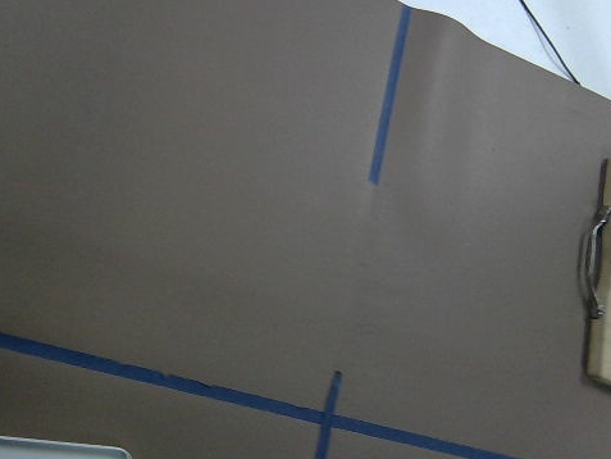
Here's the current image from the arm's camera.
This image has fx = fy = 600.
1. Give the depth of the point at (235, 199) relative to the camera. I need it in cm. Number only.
48.7
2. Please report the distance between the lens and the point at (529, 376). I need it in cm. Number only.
55.5
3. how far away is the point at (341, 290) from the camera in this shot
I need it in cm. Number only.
50.5
